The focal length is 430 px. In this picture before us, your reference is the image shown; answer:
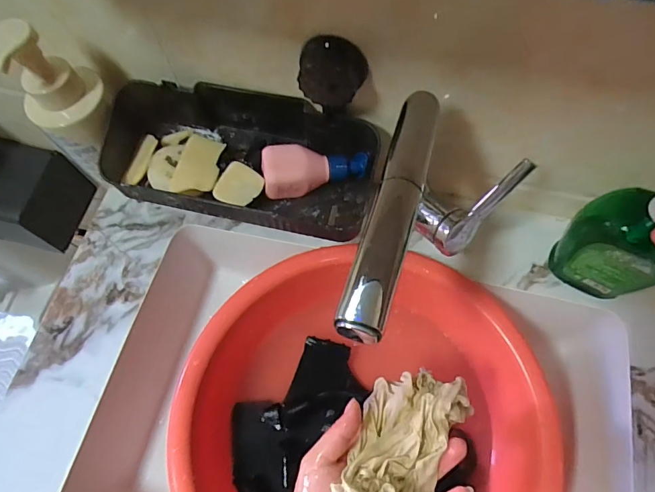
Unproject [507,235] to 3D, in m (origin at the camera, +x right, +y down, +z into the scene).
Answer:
(0.201, -0.011, 0.483)

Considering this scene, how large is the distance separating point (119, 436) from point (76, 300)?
0.153 metres

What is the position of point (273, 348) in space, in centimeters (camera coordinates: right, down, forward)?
(-6.1, 11.6, 48.9)

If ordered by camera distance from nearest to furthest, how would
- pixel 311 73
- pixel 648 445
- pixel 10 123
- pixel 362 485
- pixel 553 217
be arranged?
pixel 362 485, pixel 311 73, pixel 648 445, pixel 553 217, pixel 10 123

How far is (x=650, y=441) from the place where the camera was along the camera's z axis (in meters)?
0.400

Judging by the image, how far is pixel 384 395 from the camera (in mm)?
375

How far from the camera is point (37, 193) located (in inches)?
24.19

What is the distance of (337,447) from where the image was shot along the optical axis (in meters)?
0.331

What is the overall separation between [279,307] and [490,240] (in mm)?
247

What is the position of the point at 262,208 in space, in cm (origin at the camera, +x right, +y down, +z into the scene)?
(-6.4, -3.7, 42.7)

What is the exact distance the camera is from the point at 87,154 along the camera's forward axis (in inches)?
16.74

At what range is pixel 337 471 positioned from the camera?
1.065 feet

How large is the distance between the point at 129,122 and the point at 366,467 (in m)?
0.376

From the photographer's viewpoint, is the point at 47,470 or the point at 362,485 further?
the point at 47,470

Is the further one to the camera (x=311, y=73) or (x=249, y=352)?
(x=249, y=352)

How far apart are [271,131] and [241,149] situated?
0.037m

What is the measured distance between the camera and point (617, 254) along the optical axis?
1.228 ft

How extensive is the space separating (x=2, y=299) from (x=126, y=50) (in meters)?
0.888

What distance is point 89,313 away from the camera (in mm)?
458

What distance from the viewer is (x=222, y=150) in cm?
42.8

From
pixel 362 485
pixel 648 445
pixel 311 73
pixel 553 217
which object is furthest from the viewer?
pixel 553 217

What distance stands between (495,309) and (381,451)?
0.191 m

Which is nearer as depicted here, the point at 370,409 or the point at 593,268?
the point at 370,409
